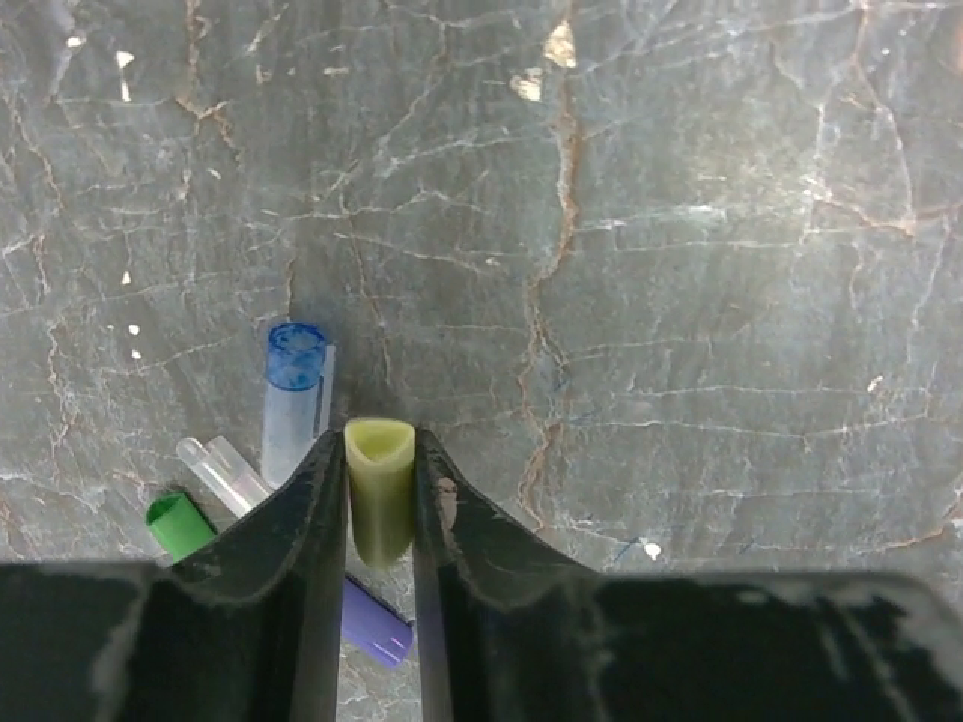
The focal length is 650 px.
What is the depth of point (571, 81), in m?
0.104
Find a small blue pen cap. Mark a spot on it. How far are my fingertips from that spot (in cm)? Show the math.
Where the fingertips would meet: pixel (379, 444), depth: about 14.9 cm
Small blue pen cap: pixel (295, 339), depth: about 14.1 cm
Ahead = object depth - fingertip depth = 14.1 - 14.9 = -0.8 cm
Right of the fingertips: about -1.8 cm
Down from the fingertips: about -2.4 cm
Straight-line distance = sqrt(ahead^2 + right^2 + down^2) = sqrt((-0.8)^2 + (-1.8)^2 + (-2.4)^2) = 3.1 cm
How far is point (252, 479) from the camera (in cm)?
16.7
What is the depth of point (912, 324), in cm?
11.0
